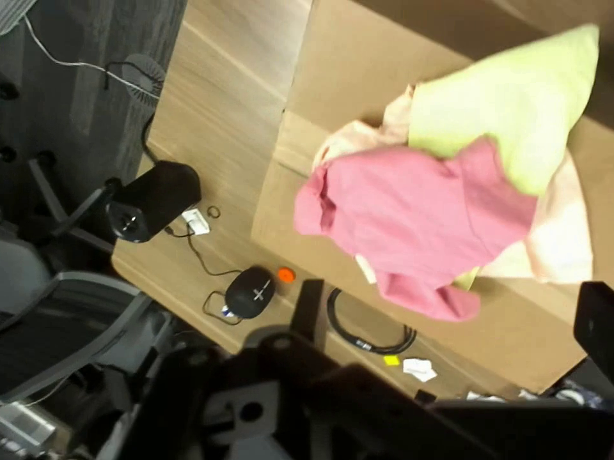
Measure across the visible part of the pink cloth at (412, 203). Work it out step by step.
Real size ≈ 18.6 cm
Edge pixels: (340, 157), (496, 256)
Apparent size = √((496 − 340)² + (256 − 157)²) = 185 px
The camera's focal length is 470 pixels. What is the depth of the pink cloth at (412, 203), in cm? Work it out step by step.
Depth = focal length × real size ÷ apparent size = 470 × 18.6 ÷ 185 = 47.3 cm
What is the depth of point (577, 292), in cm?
53.6
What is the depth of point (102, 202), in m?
2.41
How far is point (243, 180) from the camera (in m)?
1.00
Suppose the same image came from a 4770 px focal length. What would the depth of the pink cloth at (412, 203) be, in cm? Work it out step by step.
Depth = focal length × real size ÷ apparent size = 4770 × 18.6 ÷ 185 = 479.6 cm
